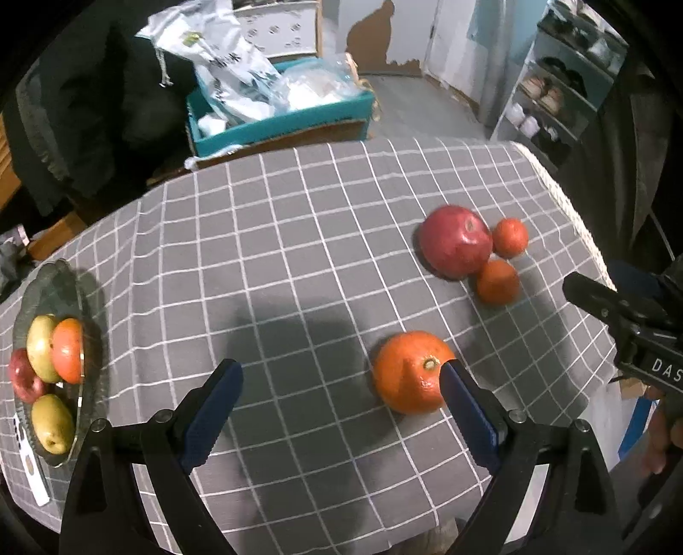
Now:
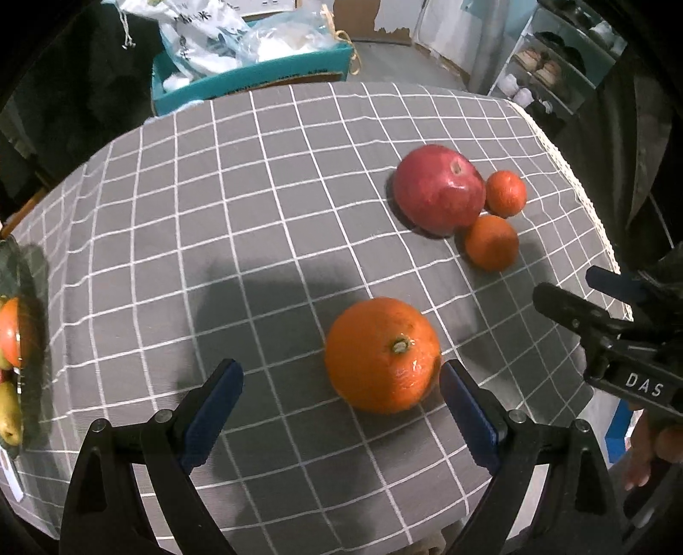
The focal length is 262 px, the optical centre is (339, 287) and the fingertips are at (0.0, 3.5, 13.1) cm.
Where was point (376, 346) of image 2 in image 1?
[412, 365]
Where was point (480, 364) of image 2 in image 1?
[489, 380]
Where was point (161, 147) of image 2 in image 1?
[216, 194]
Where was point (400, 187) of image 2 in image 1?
[425, 241]
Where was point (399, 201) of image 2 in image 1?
[424, 252]
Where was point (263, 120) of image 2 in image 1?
[308, 176]
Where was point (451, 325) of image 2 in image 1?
[465, 349]
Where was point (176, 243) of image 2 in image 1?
[244, 285]
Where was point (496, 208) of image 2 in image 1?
[502, 251]
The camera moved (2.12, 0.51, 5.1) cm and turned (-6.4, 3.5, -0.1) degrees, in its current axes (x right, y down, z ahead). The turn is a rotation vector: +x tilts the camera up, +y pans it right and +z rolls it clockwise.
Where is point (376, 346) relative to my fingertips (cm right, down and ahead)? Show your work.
Match in image 1: (412, 365)
Lens distortion: too large to triangulate
Depth ≈ 11.5 cm
Right of the camera = (x − centre x) × depth ÷ focal length = (376 − 339) × 11.5 ÷ 262 = 1.6 cm
Down from the camera = (y − centre y) × depth ÷ focal length = (346 − 287) × 11.5 ÷ 262 = 2.6 cm
From the fingertips = (right, down, depth) − fingertips = (1.6, 2.6, 11.5) − (0.0, 3.5, 13.1) = (1.6, -0.9, -1.6) cm
Is that point where the fingertips would close? maybe
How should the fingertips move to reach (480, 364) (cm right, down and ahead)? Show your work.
Match in image 1: (489, 380)
Lens distortion: too large to triangulate
Depth ≈ 16.3 cm
Right of the camera ≈ 10.1 cm
Down from the camera ≈ 5.5 cm
From the fingertips = (right, down, depth) − fingertips = (10.1, 5.5, 16.3) − (0.0, 3.5, 13.1) = (10.1, 2.0, 3.2) cm
Is that point where the fingertips would close? no
